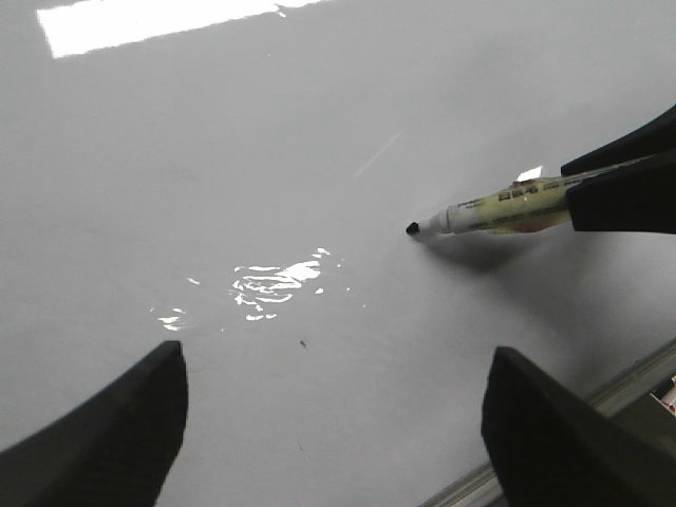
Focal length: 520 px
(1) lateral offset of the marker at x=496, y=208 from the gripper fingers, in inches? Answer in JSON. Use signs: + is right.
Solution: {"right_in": 2.9}
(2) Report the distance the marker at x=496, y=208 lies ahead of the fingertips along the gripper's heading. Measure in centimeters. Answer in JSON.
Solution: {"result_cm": 12.9}
